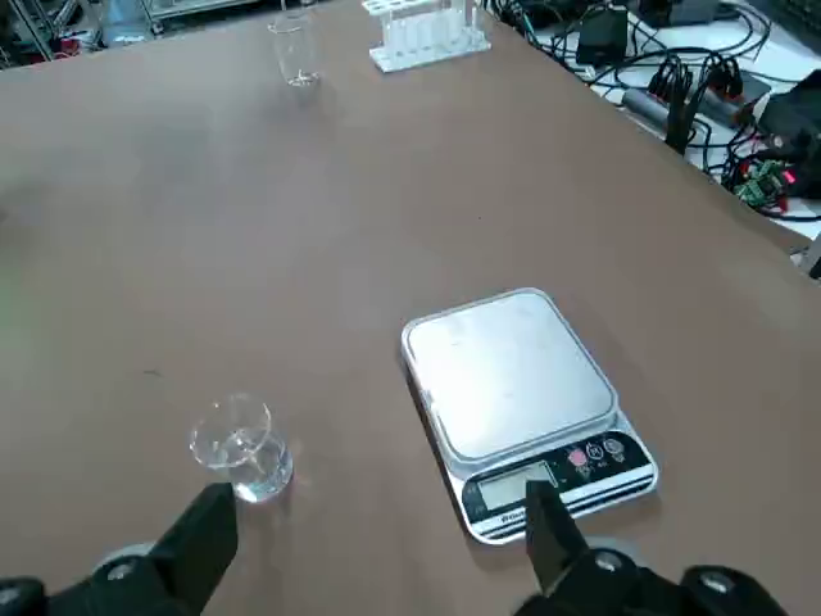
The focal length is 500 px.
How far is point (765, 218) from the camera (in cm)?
55.8
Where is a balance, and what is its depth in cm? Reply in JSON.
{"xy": [520, 407], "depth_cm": 38.4}
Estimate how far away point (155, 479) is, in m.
0.409
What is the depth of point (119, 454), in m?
0.428
